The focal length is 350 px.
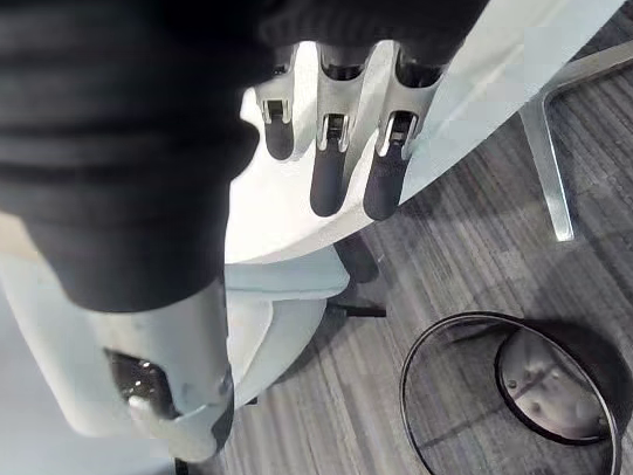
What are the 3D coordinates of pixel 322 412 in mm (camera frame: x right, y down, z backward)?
(14, 461, -925)

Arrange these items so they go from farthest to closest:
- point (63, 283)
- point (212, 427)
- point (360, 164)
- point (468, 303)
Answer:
point (468, 303) > point (360, 164) > point (212, 427) > point (63, 283)

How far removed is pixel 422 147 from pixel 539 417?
2.164 feet

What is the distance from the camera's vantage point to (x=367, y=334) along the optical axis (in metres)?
0.86

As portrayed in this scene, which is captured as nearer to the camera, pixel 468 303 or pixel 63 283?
pixel 63 283

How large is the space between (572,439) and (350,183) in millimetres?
653

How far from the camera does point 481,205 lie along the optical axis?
0.70m

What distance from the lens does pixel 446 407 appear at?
2.349ft

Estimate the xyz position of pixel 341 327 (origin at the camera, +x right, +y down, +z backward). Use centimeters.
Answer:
(6.2, 23.1, -91.3)

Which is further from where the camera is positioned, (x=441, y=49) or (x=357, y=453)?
(x=357, y=453)

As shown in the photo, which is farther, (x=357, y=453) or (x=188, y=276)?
(x=357, y=453)

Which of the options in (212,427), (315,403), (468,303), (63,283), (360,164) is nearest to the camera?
(63,283)

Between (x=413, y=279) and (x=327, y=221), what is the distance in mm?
681

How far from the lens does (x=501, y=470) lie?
0.63 meters

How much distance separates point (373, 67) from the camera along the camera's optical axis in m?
0.11

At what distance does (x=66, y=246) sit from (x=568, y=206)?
70.2cm

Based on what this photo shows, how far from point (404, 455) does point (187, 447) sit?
0.83m

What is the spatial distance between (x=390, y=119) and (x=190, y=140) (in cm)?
6.7

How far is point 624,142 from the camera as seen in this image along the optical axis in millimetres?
553

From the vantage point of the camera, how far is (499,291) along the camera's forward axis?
0.67 metres

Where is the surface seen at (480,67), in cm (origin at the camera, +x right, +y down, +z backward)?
(4.6, -4.8, -10.5)

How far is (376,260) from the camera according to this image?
2.830ft

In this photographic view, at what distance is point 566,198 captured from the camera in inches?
23.56
